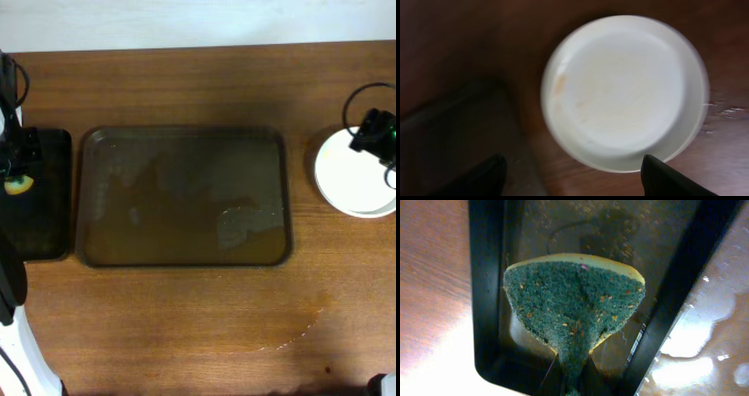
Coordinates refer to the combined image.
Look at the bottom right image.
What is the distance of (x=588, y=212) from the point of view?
0.16 m

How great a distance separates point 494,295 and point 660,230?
0.18m

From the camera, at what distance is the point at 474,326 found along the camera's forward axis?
0.19m

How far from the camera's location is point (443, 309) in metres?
0.24

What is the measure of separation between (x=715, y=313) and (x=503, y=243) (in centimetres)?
22.9

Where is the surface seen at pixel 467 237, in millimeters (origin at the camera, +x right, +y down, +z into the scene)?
(-119, -68, 193)

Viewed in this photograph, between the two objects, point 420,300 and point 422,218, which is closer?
point 422,218

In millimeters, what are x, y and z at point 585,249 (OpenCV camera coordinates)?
(10, -48, 174)

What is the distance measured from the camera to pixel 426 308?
0.25 m

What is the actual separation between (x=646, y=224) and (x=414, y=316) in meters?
0.33

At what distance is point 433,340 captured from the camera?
0.885ft

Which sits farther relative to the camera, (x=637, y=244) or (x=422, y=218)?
(x=422, y=218)

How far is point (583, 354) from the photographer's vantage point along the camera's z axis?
7.6 centimetres

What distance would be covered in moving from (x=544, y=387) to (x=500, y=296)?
17.5cm

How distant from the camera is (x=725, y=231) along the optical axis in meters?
0.12

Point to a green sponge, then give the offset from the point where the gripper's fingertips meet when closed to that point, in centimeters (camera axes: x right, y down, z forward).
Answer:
(574,308), offset (0.1, -2.9, -2.3)

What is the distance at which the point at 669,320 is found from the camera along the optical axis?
0.15 meters

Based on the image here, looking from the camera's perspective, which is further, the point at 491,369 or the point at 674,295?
the point at 491,369
